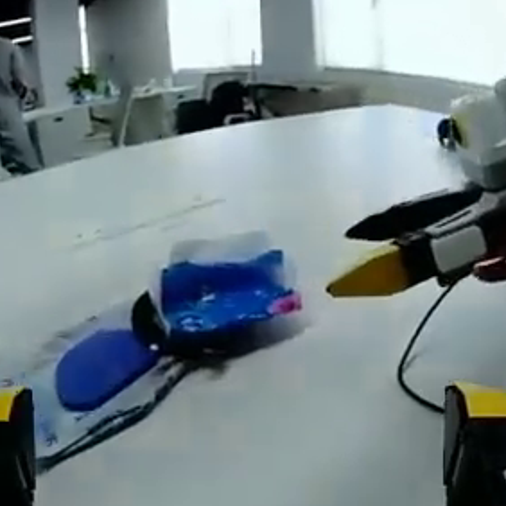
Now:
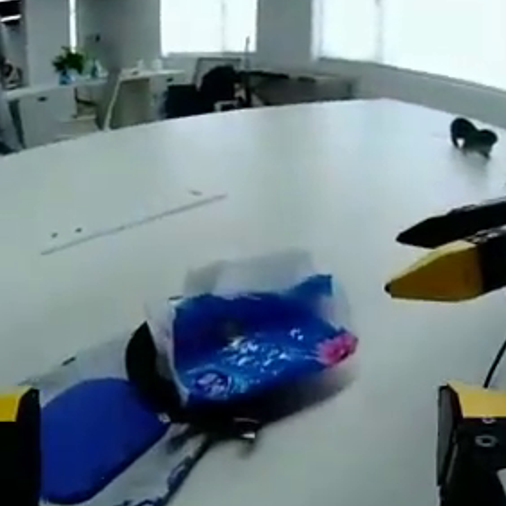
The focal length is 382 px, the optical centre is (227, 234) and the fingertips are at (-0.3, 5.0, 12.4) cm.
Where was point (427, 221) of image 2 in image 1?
[369, 218]
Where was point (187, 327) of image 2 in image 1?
[171, 285]
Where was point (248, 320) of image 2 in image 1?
[219, 282]
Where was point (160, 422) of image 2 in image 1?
[151, 351]
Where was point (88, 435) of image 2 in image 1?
[99, 364]
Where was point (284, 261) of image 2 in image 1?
[247, 239]
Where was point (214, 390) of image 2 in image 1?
[191, 328]
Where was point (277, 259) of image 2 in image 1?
[242, 238]
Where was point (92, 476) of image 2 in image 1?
[100, 391]
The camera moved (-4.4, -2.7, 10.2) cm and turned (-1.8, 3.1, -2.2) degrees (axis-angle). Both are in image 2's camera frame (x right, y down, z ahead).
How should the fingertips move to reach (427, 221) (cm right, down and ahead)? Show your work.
Match in image 1: (369, 218)
Lens distortion: too large to triangulate
Depth ≈ 26.3 cm
Right of the camera ≈ 15.3 cm
Down from the camera ≈ -1.0 cm
From the fingertips = (right, down, depth) − fingertips = (15.3, -1.0, 26.3) − (-0.3, 5.0, 12.4) = (15.6, -6.0, 13.9) cm
Between the fingers? no
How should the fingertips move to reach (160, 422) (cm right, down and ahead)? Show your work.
Match in image 1: (151, 351)
Lens distortion: too large to triangulate
Depth ≈ 22.5 cm
Right of the camera ≈ -4.4 cm
Down from the camera ≈ 12.3 cm
From the fingertips = (right, down, depth) − fingertips = (-4.4, 12.3, 22.5) − (-0.3, 5.0, 12.4) = (-4.1, 7.3, 10.1) cm
Between the fingers? no
